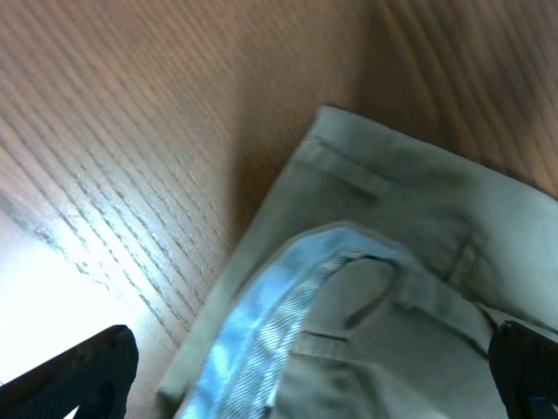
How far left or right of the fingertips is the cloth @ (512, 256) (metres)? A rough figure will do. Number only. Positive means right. 0.12
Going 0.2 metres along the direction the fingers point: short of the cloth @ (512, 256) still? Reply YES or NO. NO
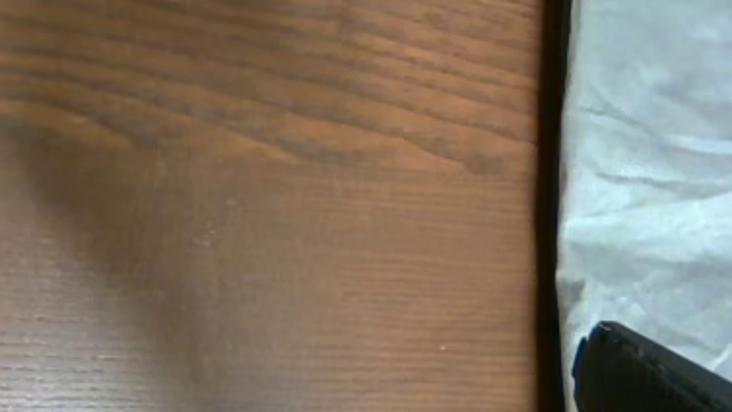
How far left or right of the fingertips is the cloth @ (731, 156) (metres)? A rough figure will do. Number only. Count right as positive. 0.26
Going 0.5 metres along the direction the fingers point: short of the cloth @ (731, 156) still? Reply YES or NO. NO
